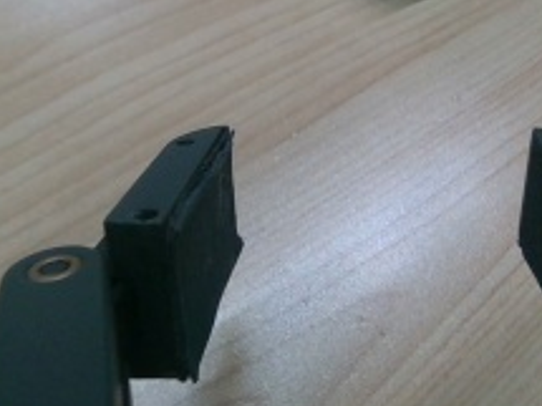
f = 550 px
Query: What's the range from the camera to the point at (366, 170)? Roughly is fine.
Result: Along the camera's viewing axis, the point at (366, 170) is 15 centimeters out.
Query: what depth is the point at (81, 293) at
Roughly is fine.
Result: From the viewpoint of this photo, the point at (81, 293) is 7 centimeters away.
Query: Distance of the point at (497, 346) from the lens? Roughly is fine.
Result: The point at (497, 346) appears at a camera distance of 13 centimeters.
